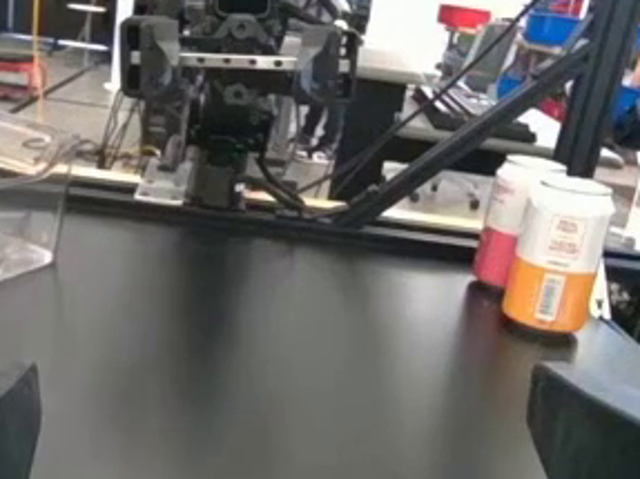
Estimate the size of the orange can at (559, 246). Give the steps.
Physical span ≈ 13.5 cm
Opposite edges: (541, 331), (575, 178)
Apparent span = √((575 − 541)² + (331 − 178)²) = 157 px
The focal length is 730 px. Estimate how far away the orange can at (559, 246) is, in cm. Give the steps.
Depth = focal length × physical span / apparent span = 730 × 13.5 / 157 = 62.8 cm
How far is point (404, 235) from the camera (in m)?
0.814
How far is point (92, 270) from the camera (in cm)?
63.2
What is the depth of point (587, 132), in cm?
71.2
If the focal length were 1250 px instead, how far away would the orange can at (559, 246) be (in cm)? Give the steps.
Depth = focal length × physical span / apparent span = 1250 × 13.5 / 157 = 107.5 cm
